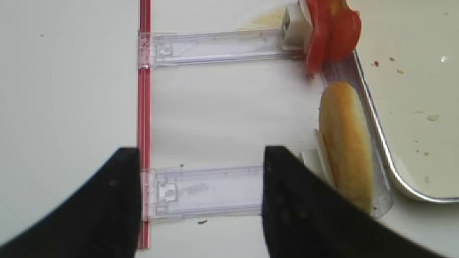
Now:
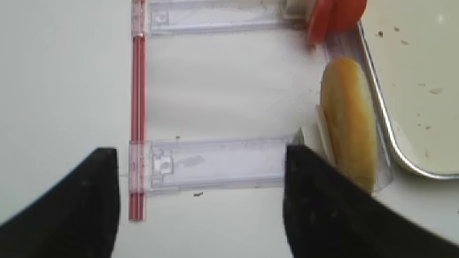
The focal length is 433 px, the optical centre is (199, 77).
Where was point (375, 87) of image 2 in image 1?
[372, 113]
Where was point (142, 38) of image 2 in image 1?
[147, 70]
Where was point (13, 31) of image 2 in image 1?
[24, 65]
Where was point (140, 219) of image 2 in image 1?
[145, 247]
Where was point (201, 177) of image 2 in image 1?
[205, 204]
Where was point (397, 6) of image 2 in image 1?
[392, 37]
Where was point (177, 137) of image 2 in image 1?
[181, 165]
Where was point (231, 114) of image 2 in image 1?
[233, 142]
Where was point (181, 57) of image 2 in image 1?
[184, 87]
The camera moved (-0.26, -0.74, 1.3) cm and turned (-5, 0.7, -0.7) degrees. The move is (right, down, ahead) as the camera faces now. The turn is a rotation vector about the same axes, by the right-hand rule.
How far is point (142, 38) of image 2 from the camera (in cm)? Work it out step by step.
Match in image 1: (147, 70)
Lens distortion: small
Without the rotation = (147, 70) rotated by (5, -0.7, 0.7) degrees = (142, 31)
Shift in y = 31 - 38 = -7 px, too small to triangulate
Estimated depth: about 38.0 cm
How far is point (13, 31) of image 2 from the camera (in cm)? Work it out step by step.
Match in image 1: (24, 65)
Lens distortion: small
Without the rotation = (24, 65) rotated by (5, -0.7, 0.7) degrees = (17, 25)
Shift in y = 25 - 31 = -6 px, too small to triangulate
Estimated depth: about 38.5 cm
